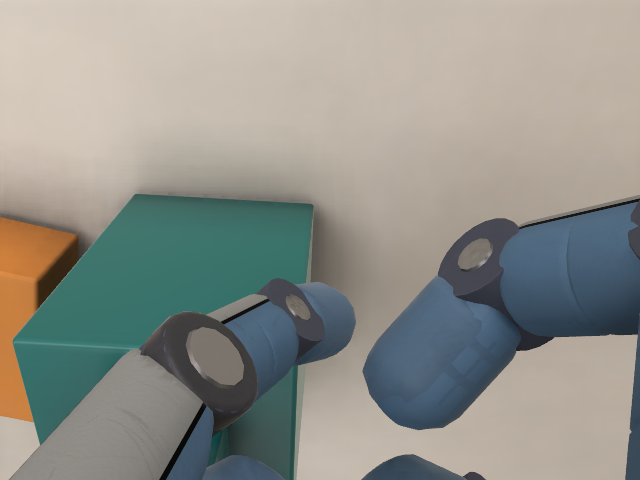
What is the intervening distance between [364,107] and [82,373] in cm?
17.7

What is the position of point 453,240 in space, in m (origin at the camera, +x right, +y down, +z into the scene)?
(0.076, 0.000, 0.312)

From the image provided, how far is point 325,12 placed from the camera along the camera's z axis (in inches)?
10.16

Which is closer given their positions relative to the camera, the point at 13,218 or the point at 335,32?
the point at 335,32

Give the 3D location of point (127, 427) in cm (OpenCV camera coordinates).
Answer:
(-2.2, 2.1, 6.2)

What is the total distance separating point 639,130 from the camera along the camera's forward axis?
0.279 meters

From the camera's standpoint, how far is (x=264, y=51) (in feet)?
0.877

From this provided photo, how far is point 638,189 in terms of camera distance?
0.294 meters

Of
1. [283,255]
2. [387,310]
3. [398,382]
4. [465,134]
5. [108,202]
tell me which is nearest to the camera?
[398,382]

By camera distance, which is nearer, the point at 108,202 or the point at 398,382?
the point at 398,382

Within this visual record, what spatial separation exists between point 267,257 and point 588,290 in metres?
0.186

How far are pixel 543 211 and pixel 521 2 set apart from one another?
0.110 meters

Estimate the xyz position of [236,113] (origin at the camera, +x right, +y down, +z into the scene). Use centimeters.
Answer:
(-4.3, -6.5, 28.2)

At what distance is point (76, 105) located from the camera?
11.14 inches

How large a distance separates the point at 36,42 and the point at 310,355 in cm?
23.7

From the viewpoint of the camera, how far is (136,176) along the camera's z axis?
0.300 metres

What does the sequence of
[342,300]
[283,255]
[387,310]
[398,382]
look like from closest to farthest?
[398,382]
[342,300]
[283,255]
[387,310]

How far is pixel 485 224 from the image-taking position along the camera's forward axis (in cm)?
9.4

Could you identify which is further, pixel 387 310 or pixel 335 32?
pixel 387 310

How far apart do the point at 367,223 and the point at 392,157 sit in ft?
0.133

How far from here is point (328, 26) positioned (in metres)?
0.261

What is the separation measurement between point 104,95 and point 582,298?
265 mm

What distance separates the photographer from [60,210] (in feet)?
1.022
